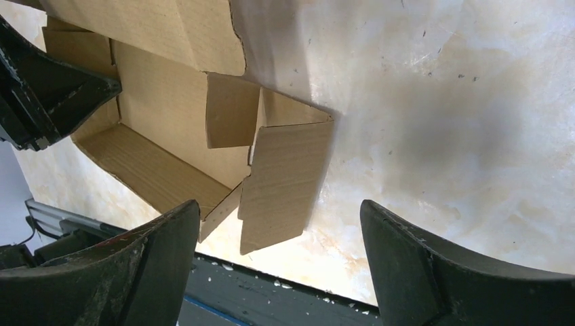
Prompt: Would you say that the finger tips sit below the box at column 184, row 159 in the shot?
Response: yes

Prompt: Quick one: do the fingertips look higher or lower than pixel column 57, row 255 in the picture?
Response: higher

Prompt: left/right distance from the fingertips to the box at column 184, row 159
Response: left 0.09 m

